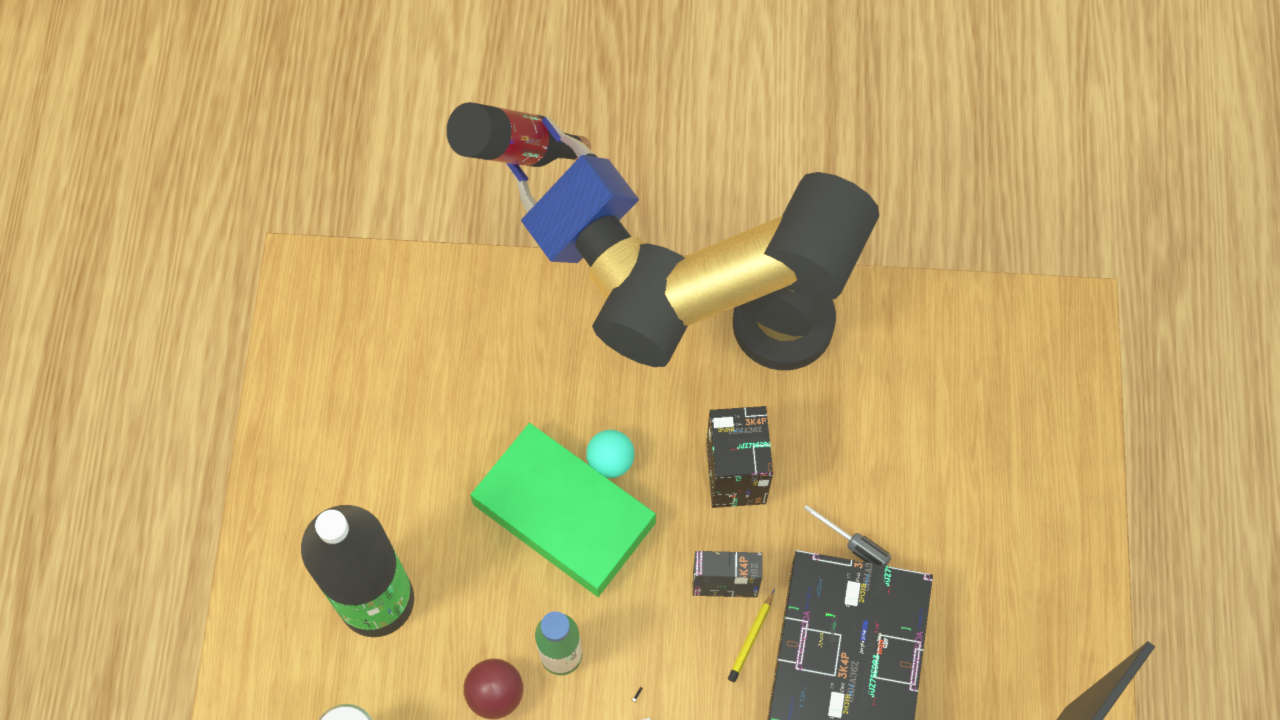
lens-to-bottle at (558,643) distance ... 1.86 meters
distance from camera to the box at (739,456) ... 1.94 meters
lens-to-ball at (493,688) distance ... 1.90 meters
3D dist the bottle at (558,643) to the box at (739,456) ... 0.29 meters
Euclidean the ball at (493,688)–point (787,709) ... 0.32 meters
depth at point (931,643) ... 1.98 meters
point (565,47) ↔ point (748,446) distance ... 1.30 meters
